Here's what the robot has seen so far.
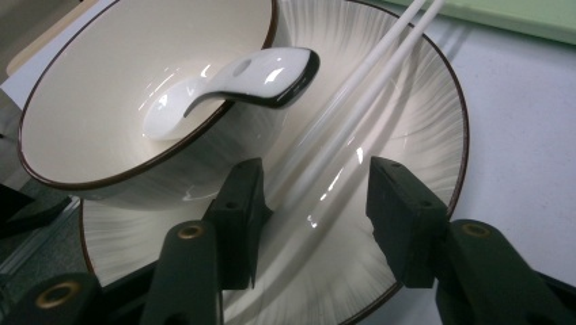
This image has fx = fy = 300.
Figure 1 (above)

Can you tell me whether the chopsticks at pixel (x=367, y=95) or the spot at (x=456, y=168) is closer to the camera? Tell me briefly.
Looks like the spot at (x=456, y=168).
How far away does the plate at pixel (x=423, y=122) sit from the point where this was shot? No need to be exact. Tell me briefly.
It's roughly 0.13 meters from the lens.
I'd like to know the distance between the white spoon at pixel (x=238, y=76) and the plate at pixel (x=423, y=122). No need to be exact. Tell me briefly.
I get 0.09 meters.
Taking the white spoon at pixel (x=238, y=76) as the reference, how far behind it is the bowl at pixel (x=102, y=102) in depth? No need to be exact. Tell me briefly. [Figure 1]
Roughly 0.08 meters.
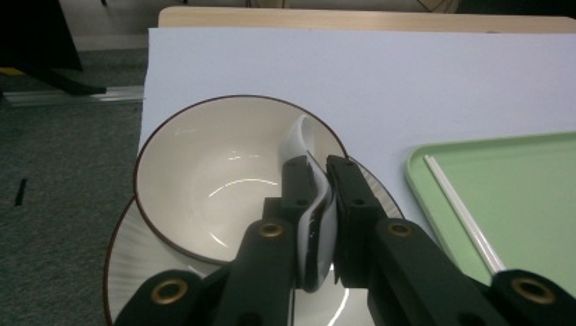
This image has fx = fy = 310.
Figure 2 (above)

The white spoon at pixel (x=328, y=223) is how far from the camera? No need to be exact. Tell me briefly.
Approximately 0.08 meters.
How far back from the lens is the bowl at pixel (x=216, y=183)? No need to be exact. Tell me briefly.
Around 0.23 meters.
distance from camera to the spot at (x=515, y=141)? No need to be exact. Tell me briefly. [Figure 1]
About 0.13 meters.
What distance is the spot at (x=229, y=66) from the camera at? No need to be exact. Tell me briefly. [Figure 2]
0.33 meters or so.
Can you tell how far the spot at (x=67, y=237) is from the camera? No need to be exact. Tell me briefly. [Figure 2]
Its depth is about 0.87 meters.
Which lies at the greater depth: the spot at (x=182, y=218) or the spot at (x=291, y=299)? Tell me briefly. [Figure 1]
The spot at (x=182, y=218), I'd say.
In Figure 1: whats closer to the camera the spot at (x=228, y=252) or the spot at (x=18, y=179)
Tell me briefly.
The spot at (x=228, y=252).
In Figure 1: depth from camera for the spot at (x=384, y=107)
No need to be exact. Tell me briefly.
It's roughly 0.15 meters from the lens.
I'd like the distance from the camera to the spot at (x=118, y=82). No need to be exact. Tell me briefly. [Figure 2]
Maybe 1.28 meters.
